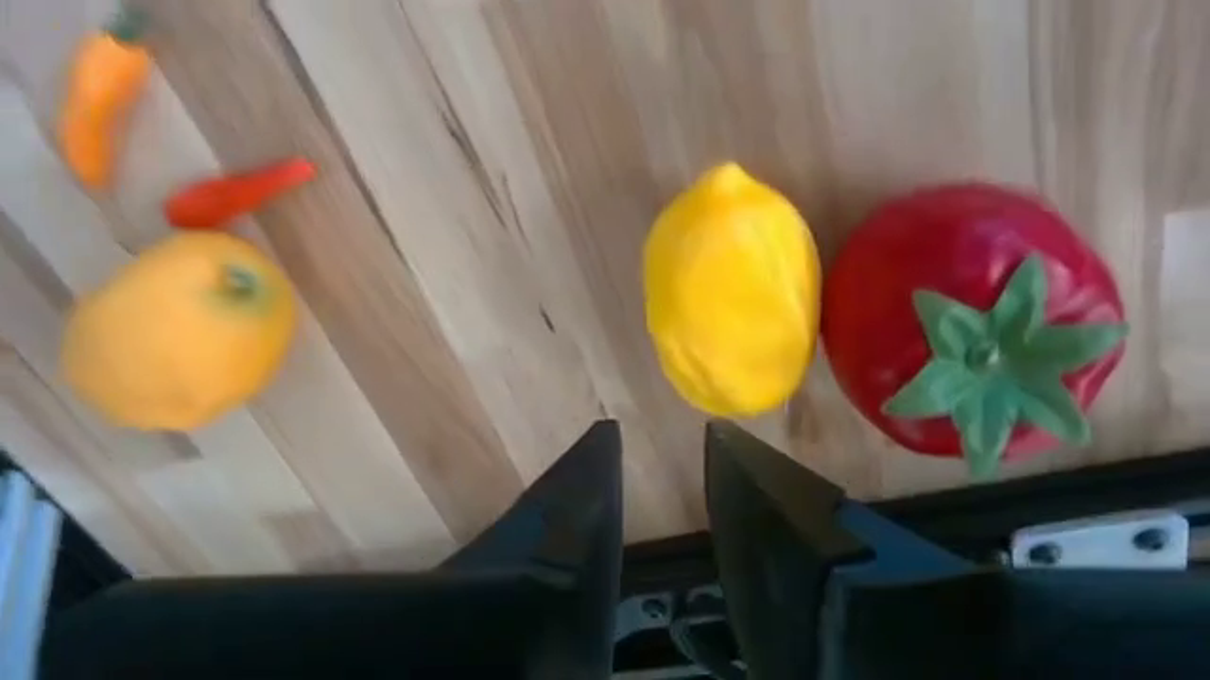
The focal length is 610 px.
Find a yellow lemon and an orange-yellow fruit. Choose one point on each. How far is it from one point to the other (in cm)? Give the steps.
Yellow lemon: at (732, 288), depth ≈ 15.0 cm
Orange-yellow fruit: at (178, 329), depth ≈ 16.8 cm
Gap across the image ≈ 15.1 cm
Depth gap = 16.8 − 15.0 = 1.8 cm
Distance = √(gap across the image² + depth gap²) = √(15.1² + 1.8²) = 15.2 cm
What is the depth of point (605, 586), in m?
0.07
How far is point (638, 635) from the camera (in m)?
0.24
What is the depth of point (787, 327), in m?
0.15
